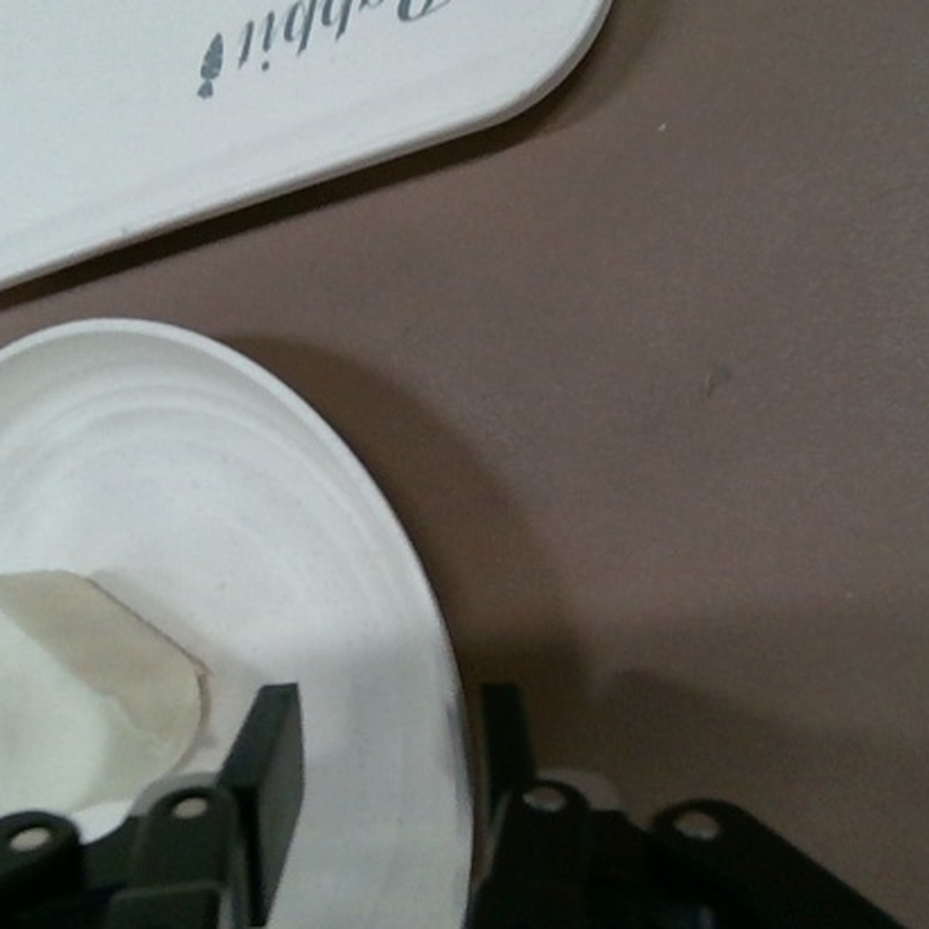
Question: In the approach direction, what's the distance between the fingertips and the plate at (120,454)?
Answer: About 6.0 centimetres.

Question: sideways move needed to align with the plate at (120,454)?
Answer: Something like 7.0 centimetres left.

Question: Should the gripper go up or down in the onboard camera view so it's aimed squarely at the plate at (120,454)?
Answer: Move the hand up.

